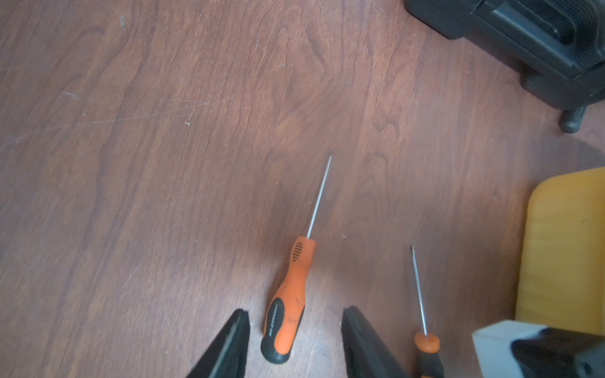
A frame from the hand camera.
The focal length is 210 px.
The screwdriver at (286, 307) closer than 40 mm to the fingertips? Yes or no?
no
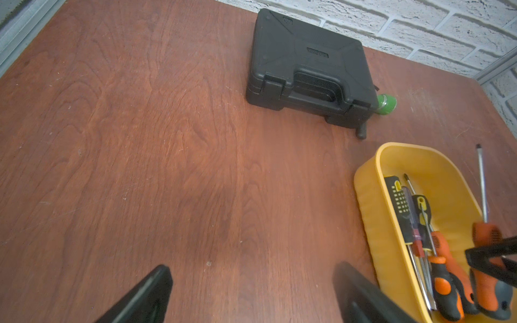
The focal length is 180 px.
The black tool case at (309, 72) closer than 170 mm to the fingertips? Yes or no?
no
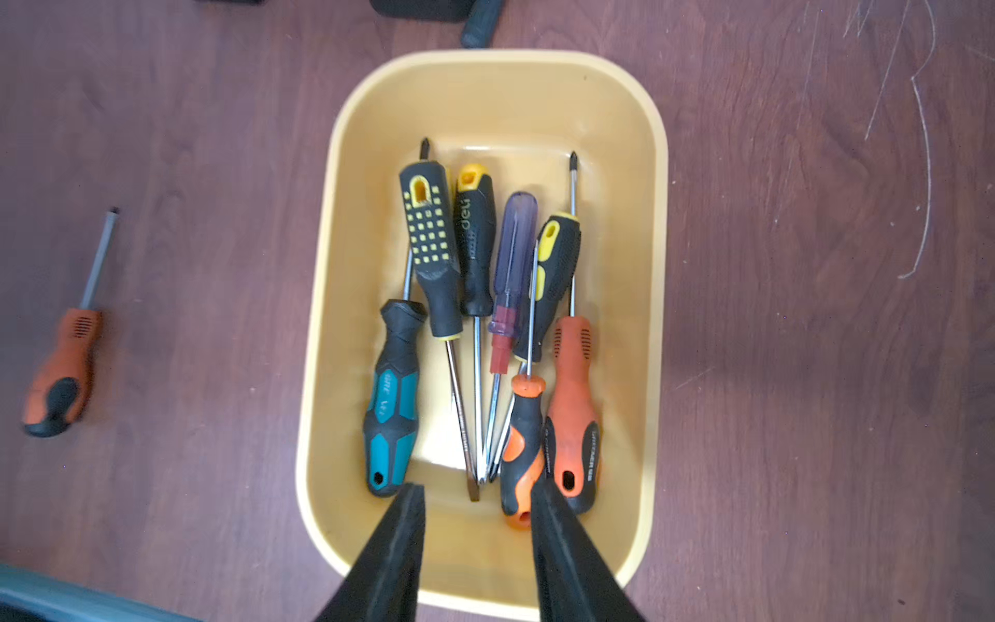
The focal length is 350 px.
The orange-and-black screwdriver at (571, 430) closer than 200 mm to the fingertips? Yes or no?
yes
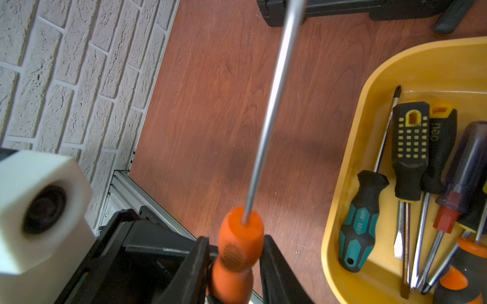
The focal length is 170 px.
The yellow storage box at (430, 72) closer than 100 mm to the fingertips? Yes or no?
no
